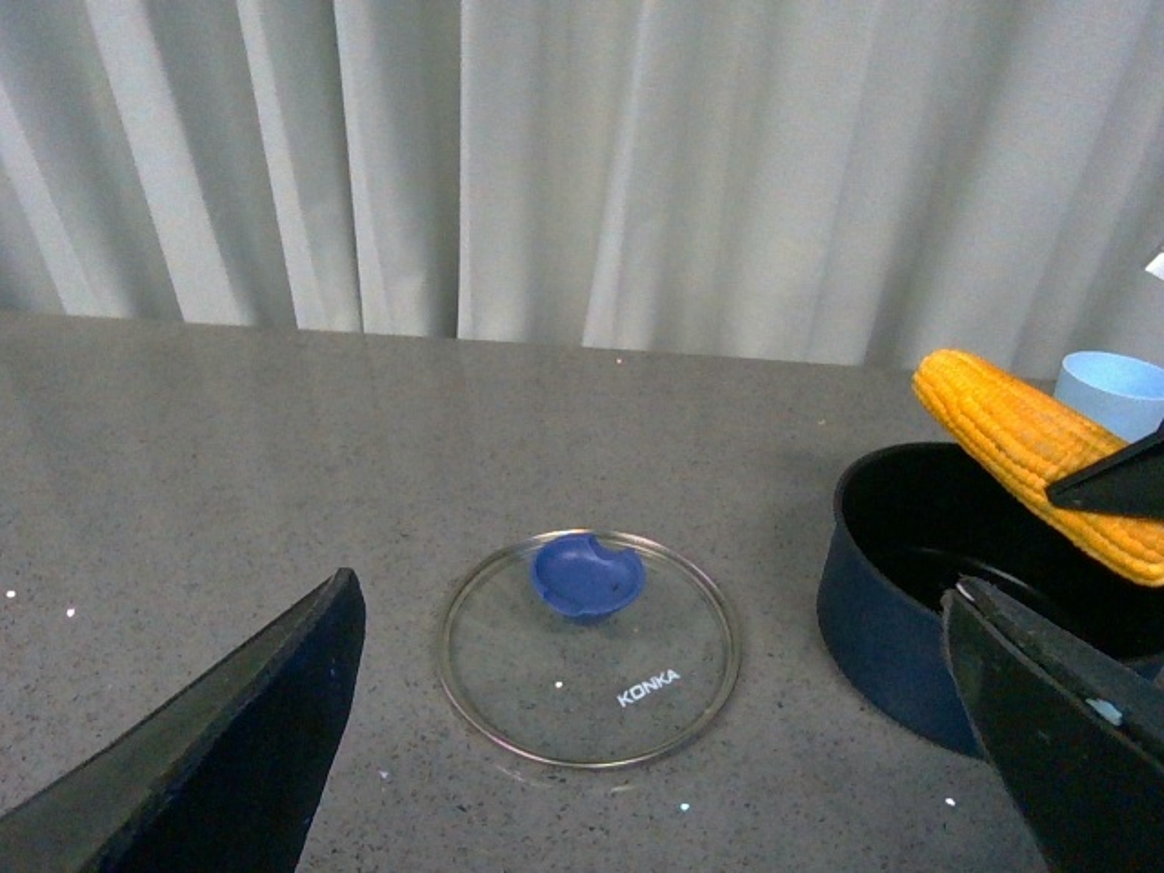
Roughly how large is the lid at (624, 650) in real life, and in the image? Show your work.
Real size ≈ 16.7 cm
Edges: (441, 650), (741, 650)
Size in the image = 741 - 441 = 300 px
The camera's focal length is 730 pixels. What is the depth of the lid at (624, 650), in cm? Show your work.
Distance = focal length * real size / size in the image = 730 * 16.7 / 300 = 40.6 cm
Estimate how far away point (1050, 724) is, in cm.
7.9
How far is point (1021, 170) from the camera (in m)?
0.602
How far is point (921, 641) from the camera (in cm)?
33.1
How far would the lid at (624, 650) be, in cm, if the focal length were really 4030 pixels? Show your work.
Distance = focal length * real size / size in the image = 4030 * 16.7 / 300 = 224.3 cm
